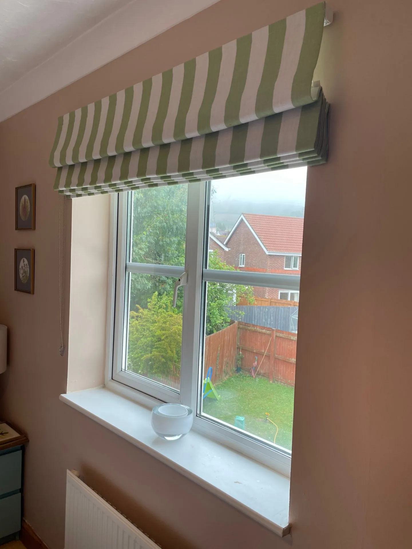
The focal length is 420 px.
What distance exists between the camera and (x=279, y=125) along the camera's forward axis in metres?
1.02

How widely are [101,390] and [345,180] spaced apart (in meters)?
1.52

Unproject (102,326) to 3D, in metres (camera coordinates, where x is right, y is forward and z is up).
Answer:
(-0.50, 2.02, -0.25)

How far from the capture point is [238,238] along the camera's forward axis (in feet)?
4.70

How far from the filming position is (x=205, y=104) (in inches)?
46.4

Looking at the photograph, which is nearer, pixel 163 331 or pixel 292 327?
pixel 292 327

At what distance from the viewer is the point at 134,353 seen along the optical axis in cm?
190

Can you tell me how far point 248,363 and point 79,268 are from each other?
955 millimetres

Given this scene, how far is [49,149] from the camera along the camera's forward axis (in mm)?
2018

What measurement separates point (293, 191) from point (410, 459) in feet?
2.51

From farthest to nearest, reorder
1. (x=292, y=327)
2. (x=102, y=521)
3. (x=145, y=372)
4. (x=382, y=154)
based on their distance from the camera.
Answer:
(x=145, y=372) > (x=102, y=521) > (x=292, y=327) > (x=382, y=154)

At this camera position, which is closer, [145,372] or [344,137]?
[344,137]

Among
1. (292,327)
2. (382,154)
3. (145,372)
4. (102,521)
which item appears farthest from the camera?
(145,372)

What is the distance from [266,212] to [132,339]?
0.93 m

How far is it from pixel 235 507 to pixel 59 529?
128 centimetres

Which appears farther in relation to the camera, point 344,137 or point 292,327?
point 292,327

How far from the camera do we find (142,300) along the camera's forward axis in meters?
1.85

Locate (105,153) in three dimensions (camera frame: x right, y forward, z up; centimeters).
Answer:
(-37, 154, 45)

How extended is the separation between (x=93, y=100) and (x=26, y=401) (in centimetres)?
159

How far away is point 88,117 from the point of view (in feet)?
5.48

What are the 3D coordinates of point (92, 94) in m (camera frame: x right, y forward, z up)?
(-0.48, 1.76, 0.76)

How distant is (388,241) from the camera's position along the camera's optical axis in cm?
88

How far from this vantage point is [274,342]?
131 cm
